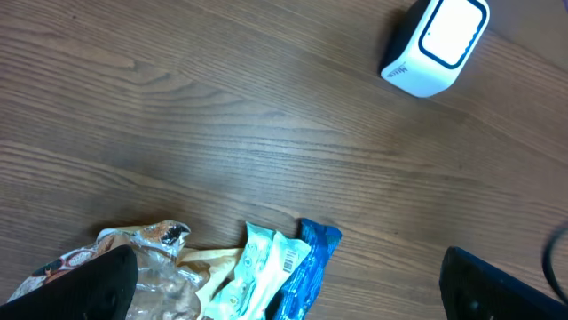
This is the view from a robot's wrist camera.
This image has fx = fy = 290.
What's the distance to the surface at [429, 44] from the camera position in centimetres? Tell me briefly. Maybe 36.9 centimetres.
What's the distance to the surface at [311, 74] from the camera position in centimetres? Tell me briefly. Maybe 39.4 centimetres.
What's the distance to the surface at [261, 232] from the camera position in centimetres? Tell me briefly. Maybe 33.2 centimetres.
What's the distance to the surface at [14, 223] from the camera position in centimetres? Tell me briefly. Maybe 29.4 centimetres.
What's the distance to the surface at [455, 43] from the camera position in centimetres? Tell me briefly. Maybe 37.4 centimetres.
